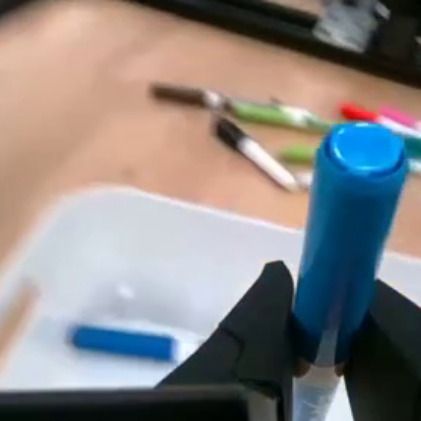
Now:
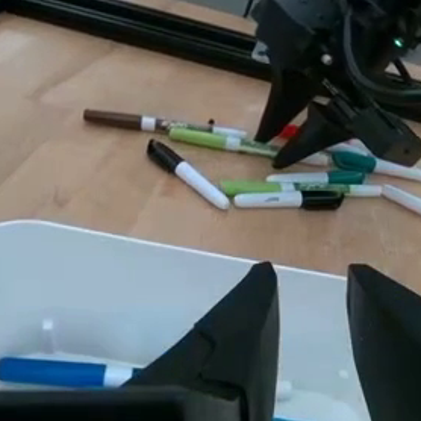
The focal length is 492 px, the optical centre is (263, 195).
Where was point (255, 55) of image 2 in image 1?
[314, 33]
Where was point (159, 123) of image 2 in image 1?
[223, 100]
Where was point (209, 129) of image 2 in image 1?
[272, 107]
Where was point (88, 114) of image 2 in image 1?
[155, 87]
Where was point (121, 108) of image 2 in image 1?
[186, 81]
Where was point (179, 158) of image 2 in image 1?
[244, 135]
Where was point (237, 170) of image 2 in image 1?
[302, 149]
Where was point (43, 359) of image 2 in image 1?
[119, 324]
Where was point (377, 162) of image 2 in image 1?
out of view
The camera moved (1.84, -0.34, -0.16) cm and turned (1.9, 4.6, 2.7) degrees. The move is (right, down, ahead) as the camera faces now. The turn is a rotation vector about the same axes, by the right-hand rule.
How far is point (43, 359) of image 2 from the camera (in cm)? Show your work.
Same point in image 1: (119, 324)
Lens distortion: small
Corrected for the turn = (119, 324) rotated by (-1.9, -4.6, -2.7) degrees = (80, 353)
Disparity in x = 80 - 43 = 37 px
Pixels from centre = 80 - 263 = -183 px
Depth = (focal length * move right - pixels from centre * move ahead) / disparity = (492 * 1.84 - (-183) * (-0.16)) / 37 = (905.28 - 29.28) / 37 = 876 / 37 = 23.7 cm
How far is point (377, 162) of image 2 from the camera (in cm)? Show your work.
Same point in image 1: out of view, so can't triangulate
Estimated depth ≈ 43.2 cm
